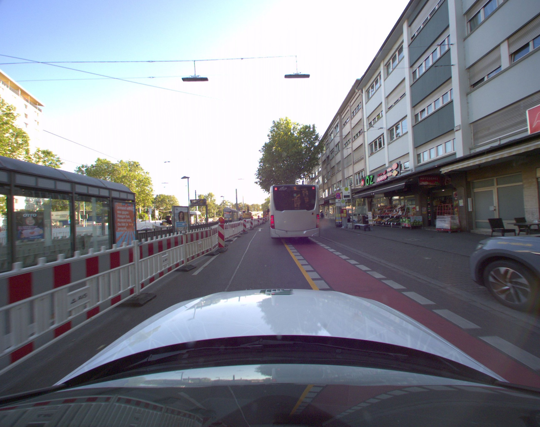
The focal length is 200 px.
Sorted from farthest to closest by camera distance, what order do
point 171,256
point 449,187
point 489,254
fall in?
point 449,187 → point 171,256 → point 489,254

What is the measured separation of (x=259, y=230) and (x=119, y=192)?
1332 centimetres

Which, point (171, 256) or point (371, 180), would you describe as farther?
point (371, 180)

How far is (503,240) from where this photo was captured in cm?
319

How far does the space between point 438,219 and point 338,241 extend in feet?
19.8

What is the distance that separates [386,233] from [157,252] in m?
12.5

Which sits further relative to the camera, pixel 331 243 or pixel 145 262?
pixel 331 243

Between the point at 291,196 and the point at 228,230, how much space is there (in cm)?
469

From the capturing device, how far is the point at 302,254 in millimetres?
7655

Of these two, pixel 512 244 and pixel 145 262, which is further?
pixel 145 262

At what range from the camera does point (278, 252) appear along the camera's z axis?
8093mm

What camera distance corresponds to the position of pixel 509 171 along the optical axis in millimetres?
8648

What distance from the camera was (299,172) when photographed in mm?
34131

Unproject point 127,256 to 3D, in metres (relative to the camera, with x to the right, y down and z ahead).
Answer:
(-2.56, 0.77, 3.54)

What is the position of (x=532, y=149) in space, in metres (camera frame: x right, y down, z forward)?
(9.33, -2.22, 7.28)

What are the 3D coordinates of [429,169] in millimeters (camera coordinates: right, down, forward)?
(7951, -2137, 10295)

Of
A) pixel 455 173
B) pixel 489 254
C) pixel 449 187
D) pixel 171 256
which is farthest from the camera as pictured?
pixel 449 187

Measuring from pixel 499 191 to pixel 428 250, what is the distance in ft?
18.0

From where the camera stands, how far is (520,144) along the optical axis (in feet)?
21.2

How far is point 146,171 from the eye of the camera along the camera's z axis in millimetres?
58666

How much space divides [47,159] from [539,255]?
1841 inches

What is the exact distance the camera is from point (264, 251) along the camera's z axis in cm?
836

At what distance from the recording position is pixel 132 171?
49706 mm
